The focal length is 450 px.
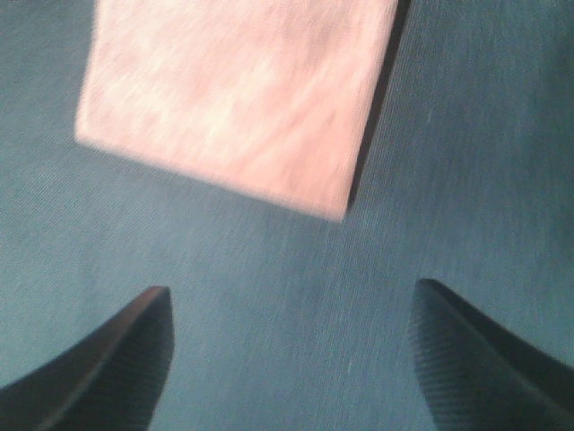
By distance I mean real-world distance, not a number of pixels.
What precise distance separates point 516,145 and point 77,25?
0.248 metres

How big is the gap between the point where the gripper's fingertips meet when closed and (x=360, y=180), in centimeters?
12.4

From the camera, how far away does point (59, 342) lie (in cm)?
34.0

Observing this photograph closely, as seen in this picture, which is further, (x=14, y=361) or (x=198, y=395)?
(x=14, y=361)

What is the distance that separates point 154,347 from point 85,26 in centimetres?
22.8

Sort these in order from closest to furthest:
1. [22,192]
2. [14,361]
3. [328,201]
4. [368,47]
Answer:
[368,47] < [328,201] < [22,192] < [14,361]

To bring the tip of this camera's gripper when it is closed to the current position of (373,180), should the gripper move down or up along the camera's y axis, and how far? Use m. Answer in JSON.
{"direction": "up", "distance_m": 0.041}

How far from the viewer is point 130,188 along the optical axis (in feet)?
0.929

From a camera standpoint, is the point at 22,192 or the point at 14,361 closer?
the point at 22,192

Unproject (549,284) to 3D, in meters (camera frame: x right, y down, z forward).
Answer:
(0.121, 0.039, 0.210)

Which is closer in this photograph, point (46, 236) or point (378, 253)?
point (378, 253)

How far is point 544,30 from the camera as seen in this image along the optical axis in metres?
0.189

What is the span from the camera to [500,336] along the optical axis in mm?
88

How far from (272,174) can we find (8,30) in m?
0.200

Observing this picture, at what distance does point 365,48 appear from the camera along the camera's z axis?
0.206 metres

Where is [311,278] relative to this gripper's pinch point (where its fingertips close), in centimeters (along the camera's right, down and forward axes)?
(1.4, 1.3, 13.2)

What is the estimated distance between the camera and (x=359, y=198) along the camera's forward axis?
23.3cm

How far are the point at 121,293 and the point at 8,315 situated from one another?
4.64 inches

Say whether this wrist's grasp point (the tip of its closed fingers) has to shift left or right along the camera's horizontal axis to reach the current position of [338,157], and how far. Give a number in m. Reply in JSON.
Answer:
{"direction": "right", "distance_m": 0.025}

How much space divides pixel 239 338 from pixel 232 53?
0.554 feet

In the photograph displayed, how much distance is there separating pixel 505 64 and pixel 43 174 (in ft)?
0.934

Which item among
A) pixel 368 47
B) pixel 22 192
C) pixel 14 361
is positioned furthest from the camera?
pixel 14 361

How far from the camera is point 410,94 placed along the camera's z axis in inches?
8.38

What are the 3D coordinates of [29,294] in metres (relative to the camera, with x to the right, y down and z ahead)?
(-0.193, 0.070, 0.339)

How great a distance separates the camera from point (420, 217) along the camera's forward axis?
22.4 centimetres

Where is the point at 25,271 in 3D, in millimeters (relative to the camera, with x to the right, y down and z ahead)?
(-193, 53, 335)

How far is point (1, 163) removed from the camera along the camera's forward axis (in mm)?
317
